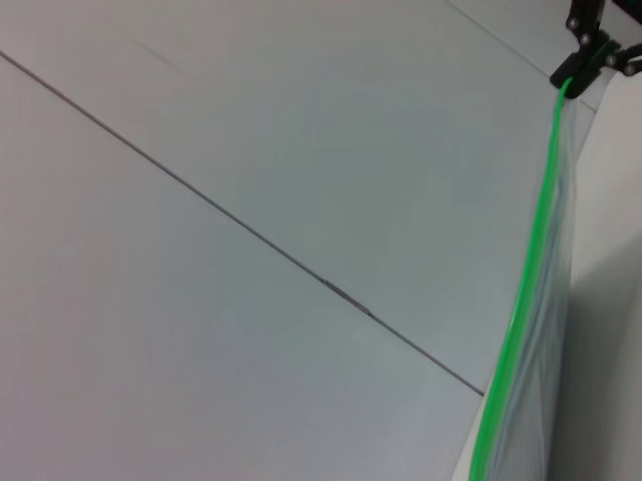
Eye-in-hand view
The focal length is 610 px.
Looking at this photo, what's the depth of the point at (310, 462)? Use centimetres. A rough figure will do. Roughly 44 centimetres
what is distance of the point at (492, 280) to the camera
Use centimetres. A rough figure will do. Roughly 54 centimetres
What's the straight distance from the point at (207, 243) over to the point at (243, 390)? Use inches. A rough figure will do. Roughly 5 inches
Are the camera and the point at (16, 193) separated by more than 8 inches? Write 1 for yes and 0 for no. 1
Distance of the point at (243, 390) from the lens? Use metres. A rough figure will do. Roughly 0.44 metres
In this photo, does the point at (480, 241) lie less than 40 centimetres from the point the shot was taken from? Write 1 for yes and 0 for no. 0
